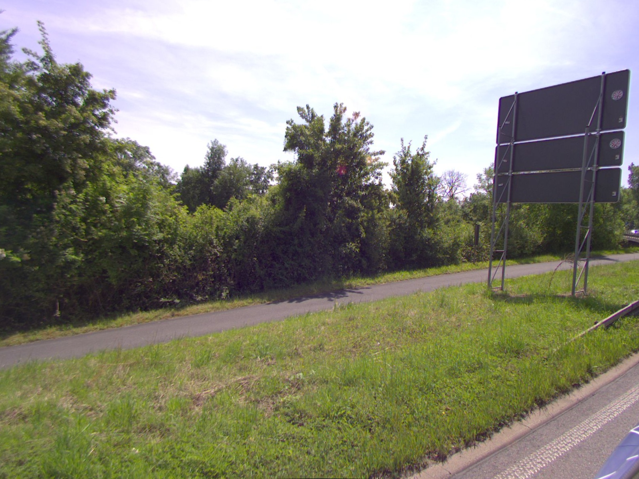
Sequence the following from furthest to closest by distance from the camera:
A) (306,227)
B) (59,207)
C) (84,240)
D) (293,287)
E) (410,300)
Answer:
(306,227) → (293,287) → (84,240) → (59,207) → (410,300)

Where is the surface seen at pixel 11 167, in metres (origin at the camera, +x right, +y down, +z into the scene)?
(-7.84, -1.77, 10.19)

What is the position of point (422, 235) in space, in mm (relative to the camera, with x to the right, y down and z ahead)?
(4446, -152, 16994)

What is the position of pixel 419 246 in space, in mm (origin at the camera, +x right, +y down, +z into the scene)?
(4403, 318, 17346)

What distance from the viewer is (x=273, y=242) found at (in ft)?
44.6

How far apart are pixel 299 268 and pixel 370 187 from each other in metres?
5.31

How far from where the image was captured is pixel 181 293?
11.6 metres

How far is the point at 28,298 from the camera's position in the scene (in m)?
9.77

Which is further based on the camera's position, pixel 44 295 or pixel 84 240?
pixel 84 240

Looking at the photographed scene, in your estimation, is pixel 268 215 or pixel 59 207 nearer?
pixel 59 207

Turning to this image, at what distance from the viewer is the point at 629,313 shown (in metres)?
6.51

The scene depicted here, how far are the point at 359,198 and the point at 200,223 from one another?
6517 millimetres

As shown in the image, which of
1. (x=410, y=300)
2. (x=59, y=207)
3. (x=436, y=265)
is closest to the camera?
(x=410, y=300)

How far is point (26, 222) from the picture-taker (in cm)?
1033

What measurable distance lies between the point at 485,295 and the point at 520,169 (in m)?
3.62

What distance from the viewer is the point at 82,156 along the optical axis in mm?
11728

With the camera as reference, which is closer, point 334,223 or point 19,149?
point 19,149

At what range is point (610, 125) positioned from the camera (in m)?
8.87

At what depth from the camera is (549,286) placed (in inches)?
401

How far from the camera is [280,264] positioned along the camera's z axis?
13384 mm

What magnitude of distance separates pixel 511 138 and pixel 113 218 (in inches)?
451

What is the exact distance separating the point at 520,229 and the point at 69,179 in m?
21.5

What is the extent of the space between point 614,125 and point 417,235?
29.5 ft
